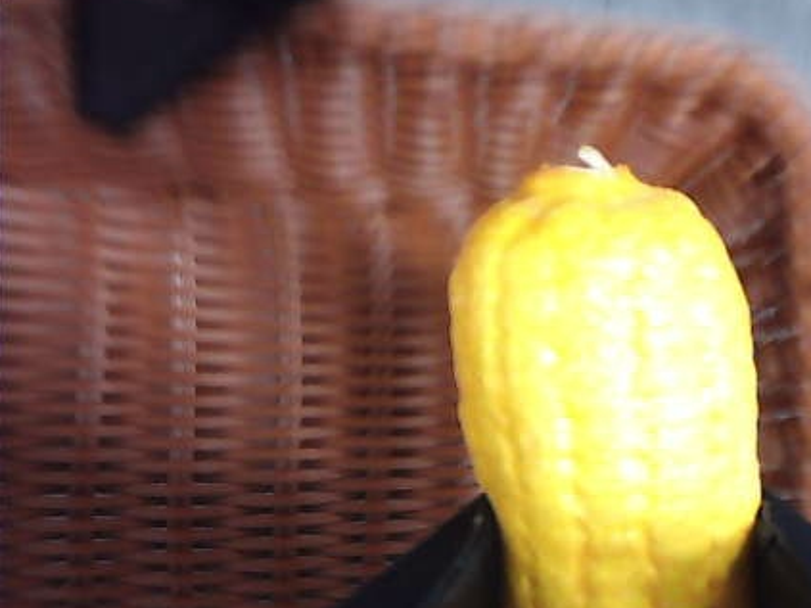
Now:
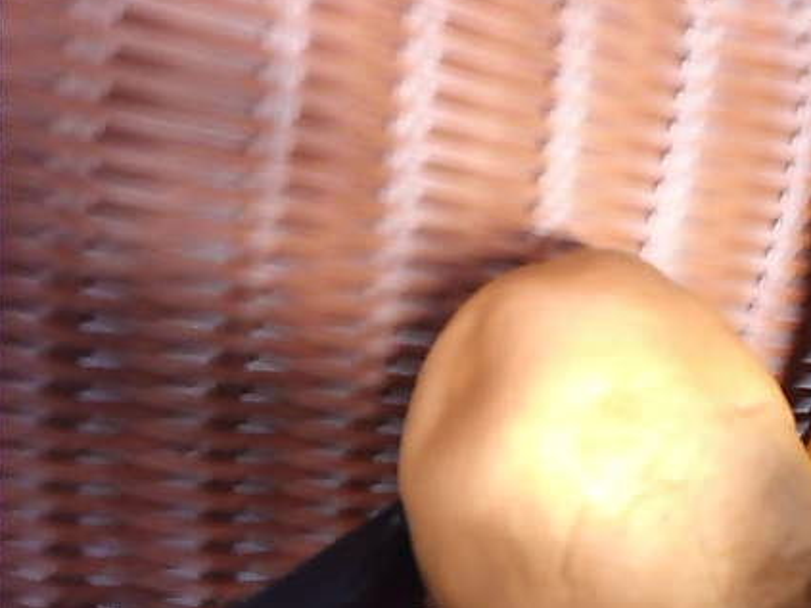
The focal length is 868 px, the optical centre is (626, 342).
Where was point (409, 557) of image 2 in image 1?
on the gripper
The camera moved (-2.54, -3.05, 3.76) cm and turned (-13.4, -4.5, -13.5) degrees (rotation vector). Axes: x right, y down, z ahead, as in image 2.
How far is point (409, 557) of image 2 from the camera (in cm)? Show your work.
In image 1: it moves with the camera, so can't triangulate
Estimated depth ~ 11.6 cm
